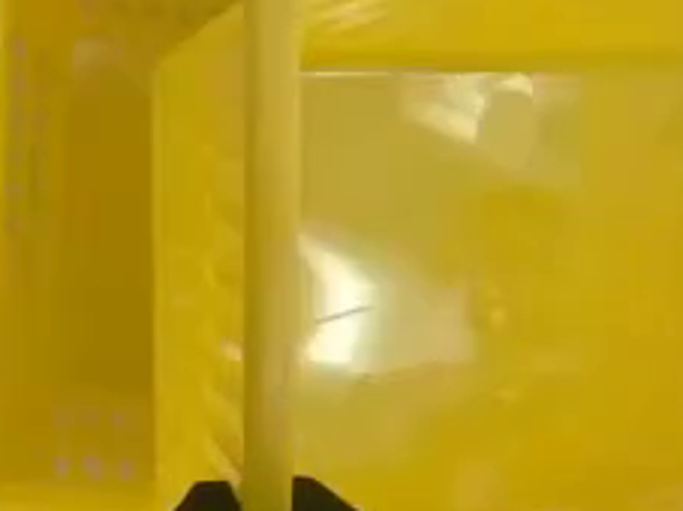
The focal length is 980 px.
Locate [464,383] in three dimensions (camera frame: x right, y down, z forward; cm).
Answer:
(2.3, 2.5, 19.1)

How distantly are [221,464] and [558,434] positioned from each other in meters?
0.10

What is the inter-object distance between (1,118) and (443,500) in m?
0.11

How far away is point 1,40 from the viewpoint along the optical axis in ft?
0.55

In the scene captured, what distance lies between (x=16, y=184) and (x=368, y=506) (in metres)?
0.09

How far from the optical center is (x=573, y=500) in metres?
0.20

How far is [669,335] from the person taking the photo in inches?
8.21

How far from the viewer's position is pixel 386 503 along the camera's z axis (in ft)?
0.61

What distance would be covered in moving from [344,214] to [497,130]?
3.3cm

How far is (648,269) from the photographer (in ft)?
0.67

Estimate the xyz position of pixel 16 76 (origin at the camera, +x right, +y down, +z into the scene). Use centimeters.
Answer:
(-5.8, -3.2, 17.1)

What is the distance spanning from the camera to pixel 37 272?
6.96 inches

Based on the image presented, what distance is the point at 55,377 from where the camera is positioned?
179mm

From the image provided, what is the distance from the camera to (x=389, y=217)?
17.9 cm

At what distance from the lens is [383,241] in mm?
179

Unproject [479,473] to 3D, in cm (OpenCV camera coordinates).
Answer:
(2.6, 4.3, 19.5)

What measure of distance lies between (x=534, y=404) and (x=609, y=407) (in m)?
0.02

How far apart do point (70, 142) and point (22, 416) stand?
52 millimetres
